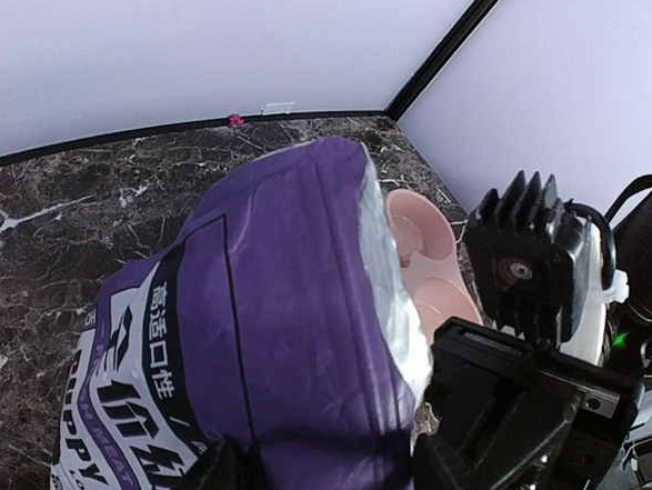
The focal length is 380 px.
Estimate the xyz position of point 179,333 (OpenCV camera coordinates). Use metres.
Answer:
(-0.045, 0.027, 0.109)

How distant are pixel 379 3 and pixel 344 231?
59.2cm

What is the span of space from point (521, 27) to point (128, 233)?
2.599 feet

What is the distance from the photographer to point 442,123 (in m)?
0.822

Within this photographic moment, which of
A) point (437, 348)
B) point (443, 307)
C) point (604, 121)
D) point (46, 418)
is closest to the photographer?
point (437, 348)

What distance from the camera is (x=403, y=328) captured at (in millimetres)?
94

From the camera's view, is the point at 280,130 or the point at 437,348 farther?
the point at 280,130

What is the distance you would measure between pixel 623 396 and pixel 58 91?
1.756 ft

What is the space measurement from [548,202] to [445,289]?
1.440ft

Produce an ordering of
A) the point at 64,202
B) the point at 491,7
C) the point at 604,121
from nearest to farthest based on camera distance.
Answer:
the point at 64,202
the point at 604,121
the point at 491,7

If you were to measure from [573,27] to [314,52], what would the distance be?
511 millimetres

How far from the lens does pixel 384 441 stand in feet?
0.277

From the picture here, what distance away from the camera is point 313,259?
0.321ft

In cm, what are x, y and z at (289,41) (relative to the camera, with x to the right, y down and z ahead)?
(-5.3, -30.3, 51.3)

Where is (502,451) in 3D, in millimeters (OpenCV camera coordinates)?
(61, 70, 108)

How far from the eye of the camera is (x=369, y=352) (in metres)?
0.088

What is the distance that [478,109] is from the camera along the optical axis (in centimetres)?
75.2

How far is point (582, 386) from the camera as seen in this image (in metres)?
0.117

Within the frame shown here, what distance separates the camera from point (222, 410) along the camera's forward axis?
0.320 ft

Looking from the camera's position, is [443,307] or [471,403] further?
[443,307]

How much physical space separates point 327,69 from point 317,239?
60.3cm

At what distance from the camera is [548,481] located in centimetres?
12.4

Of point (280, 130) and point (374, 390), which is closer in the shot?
point (374, 390)
